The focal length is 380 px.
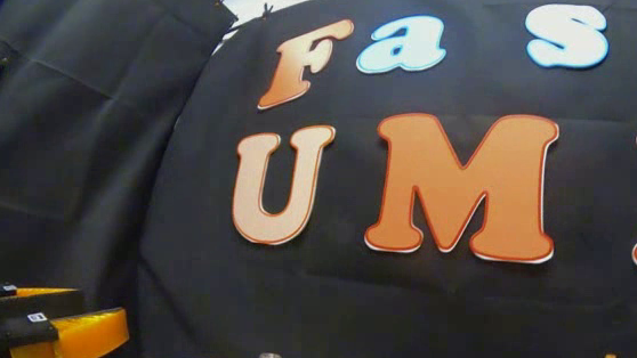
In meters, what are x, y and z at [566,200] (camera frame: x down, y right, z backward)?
(0.028, 0.413, -0.511)

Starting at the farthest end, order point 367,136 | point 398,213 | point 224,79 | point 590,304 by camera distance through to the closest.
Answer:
point 224,79 → point 367,136 → point 398,213 → point 590,304

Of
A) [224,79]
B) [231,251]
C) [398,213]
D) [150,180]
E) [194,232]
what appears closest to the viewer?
[398,213]

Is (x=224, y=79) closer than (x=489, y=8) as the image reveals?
No

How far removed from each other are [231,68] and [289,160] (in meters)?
0.610

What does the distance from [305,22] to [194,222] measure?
805mm

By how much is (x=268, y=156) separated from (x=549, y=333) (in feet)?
2.550

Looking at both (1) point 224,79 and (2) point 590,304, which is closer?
(2) point 590,304

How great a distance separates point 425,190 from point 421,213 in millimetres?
50

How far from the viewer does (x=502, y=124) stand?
24.65 inches

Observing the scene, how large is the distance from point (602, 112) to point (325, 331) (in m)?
0.749

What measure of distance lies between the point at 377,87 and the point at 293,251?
1.535 feet

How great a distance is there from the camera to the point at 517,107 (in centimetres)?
63.3

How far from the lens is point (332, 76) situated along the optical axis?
958mm

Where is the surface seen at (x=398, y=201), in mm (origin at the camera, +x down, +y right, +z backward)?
(48, 154, -687)

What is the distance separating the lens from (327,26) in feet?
3.613

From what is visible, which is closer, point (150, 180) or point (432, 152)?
point (432, 152)

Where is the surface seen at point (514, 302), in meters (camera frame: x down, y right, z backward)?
(0.237, 0.324, -0.516)

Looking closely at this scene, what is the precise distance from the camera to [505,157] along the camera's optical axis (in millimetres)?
600

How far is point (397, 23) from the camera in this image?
0.936m

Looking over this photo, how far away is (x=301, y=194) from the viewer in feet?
2.691

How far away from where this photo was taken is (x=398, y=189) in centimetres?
69.6

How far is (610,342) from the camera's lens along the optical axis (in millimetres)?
398
